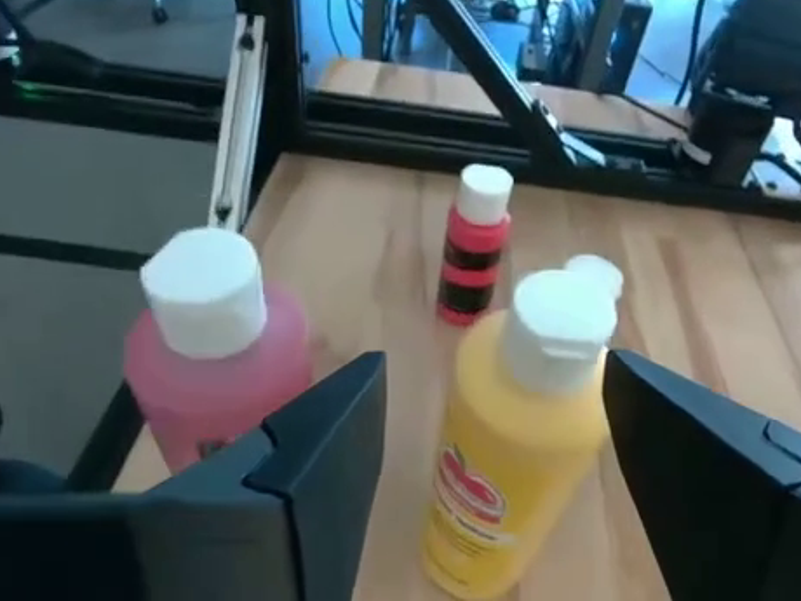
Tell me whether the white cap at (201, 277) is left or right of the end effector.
left

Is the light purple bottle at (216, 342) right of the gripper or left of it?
left

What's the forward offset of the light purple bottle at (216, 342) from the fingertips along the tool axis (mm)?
30 mm

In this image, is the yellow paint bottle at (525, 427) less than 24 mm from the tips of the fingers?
no

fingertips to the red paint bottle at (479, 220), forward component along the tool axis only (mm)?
193 mm

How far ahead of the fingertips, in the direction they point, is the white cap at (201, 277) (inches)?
1.2 in

